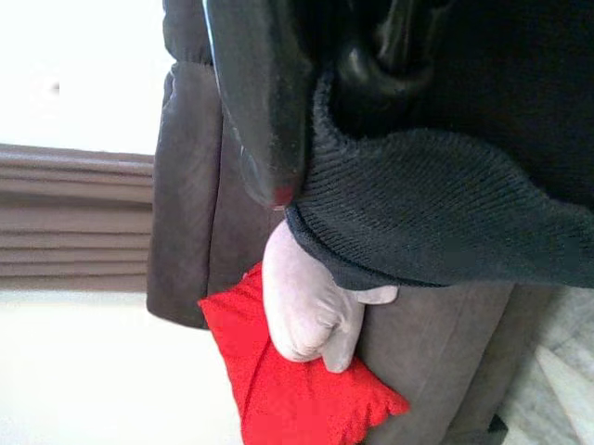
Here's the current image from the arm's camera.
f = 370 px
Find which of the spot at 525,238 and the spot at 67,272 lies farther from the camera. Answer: the spot at 67,272
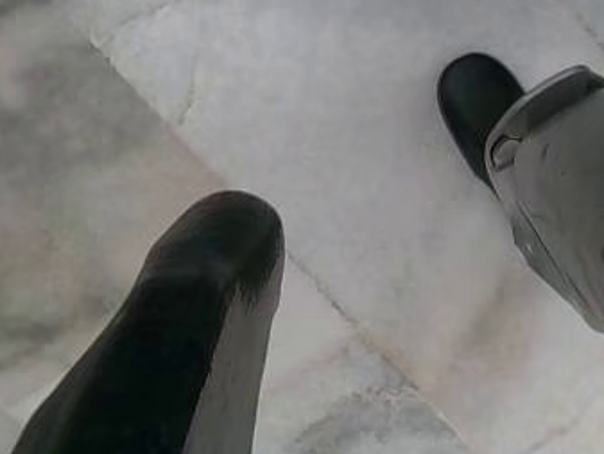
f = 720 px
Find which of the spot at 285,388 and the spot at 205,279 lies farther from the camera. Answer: the spot at 285,388
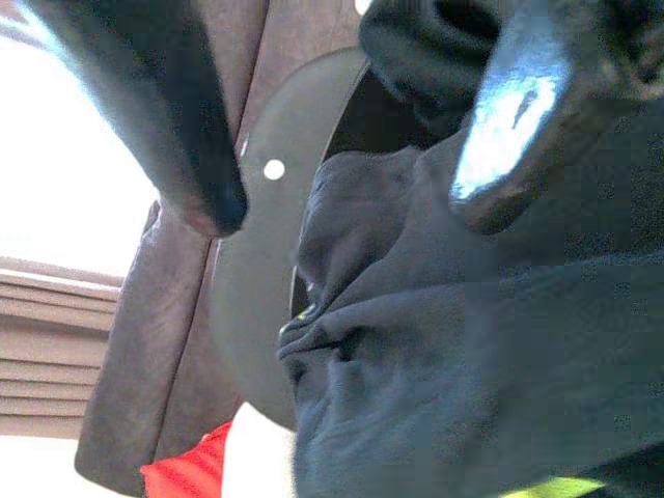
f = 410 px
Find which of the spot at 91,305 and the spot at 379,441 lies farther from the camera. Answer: the spot at 91,305
